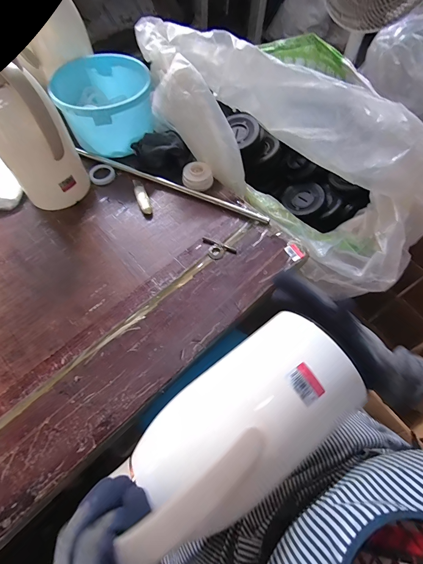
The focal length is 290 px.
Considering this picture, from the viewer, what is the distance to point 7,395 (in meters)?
0.438

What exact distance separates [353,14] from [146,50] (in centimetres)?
75.8

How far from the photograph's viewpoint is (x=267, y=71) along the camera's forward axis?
23.42 inches

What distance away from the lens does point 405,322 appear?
0.721 metres

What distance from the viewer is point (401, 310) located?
2.399 feet

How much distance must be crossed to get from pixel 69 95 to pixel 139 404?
69.8 centimetres

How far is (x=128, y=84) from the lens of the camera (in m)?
0.711

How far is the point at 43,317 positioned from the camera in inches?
19.79

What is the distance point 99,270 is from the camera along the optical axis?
0.545 m

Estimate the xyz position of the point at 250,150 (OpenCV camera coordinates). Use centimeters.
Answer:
(11.3, -38.1, 84.2)

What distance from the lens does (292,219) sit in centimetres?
66.2

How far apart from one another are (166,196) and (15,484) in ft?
1.793

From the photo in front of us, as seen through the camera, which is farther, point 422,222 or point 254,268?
point 422,222

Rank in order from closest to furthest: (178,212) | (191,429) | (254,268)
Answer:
(191,429) < (254,268) < (178,212)

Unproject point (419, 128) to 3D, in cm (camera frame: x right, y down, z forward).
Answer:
(42.9, -31.6, 59.8)

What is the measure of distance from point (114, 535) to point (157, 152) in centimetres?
62.8

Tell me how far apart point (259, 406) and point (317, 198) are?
2.333ft

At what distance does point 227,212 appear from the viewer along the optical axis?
0.615 metres

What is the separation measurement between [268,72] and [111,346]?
61.8 cm

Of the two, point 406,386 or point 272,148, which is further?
point 272,148

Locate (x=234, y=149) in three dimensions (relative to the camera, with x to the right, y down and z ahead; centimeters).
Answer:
(5.1, -29.1, 63.8)

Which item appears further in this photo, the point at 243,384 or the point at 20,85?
the point at 20,85

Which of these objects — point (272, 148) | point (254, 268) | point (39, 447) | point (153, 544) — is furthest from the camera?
point (272, 148)
